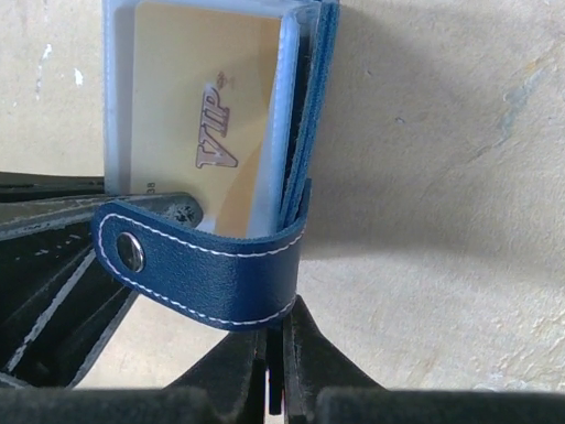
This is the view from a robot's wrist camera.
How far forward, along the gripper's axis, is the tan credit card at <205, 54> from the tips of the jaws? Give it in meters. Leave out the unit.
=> 0.059
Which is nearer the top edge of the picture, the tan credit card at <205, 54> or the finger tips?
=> the tan credit card at <205, 54>
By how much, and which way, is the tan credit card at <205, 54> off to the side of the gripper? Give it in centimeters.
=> left 2.2
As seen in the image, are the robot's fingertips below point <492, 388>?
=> no
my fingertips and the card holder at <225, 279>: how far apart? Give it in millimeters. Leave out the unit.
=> 55
